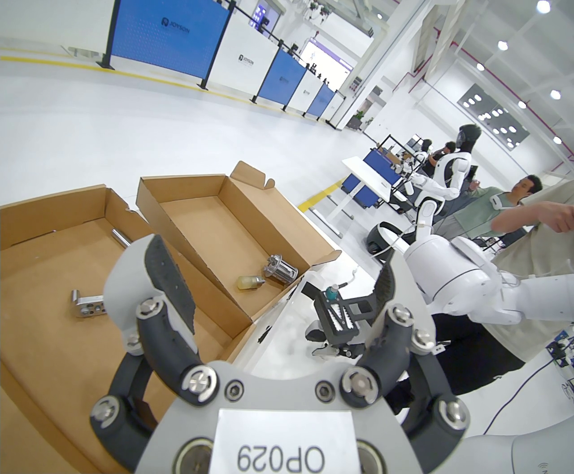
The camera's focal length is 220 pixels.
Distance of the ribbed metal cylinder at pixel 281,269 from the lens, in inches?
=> Depth: 17.8 inches.
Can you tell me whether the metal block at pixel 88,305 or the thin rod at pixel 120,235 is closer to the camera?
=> Pretty sure it's the metal block.
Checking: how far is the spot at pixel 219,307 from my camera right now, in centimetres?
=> 32.5 centimetres or so.
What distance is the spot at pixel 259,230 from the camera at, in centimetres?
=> Depth: 52.5 centimetres.
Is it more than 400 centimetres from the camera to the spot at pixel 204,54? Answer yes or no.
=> no
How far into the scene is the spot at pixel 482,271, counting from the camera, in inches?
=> About 10.5 inches from the camera.
